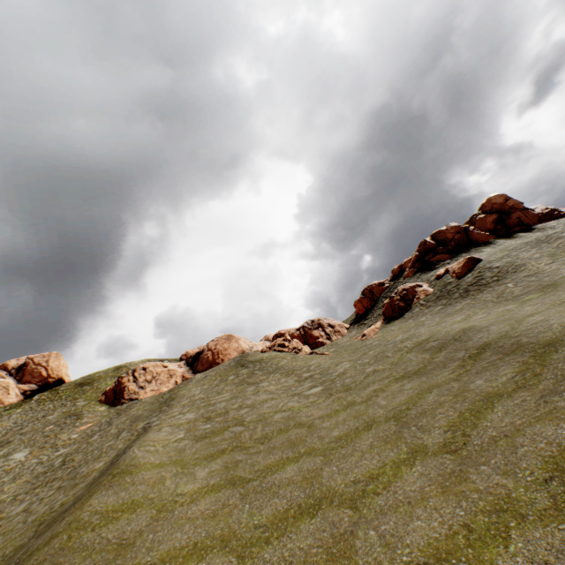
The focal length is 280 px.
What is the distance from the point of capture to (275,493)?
29.6 ft

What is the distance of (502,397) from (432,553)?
543 centimetres

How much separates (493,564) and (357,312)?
1824 inches

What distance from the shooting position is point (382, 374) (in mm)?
16797

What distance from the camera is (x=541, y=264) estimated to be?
20984mm

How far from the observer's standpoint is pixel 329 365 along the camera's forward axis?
24.9m

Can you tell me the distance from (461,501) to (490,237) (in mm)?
39370

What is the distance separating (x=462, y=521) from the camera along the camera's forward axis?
18.2ft

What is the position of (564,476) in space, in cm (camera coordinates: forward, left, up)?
(539, -539, -370)

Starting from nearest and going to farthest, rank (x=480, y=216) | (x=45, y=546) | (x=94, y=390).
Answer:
(x=45, y=546), (x=480, y=216), (x=94, y=390)

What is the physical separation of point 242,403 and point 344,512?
49.5 feet

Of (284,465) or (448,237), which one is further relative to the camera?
(448,237)

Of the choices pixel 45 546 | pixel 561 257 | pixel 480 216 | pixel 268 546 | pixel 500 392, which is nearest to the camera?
pixel 268 546

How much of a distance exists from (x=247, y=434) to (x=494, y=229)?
148 ft

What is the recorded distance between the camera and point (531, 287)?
719 inches

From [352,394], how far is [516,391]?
8.60 meters

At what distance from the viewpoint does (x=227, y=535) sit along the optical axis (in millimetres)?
7867

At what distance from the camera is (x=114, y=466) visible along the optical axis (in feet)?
49.3

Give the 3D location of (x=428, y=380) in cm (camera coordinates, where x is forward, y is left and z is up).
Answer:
(1291, -668, -446)

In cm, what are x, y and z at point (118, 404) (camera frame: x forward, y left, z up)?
(4216, 2444, -1825)

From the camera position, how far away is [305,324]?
46.9 metres

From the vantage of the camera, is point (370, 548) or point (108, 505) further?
point (108, 505)
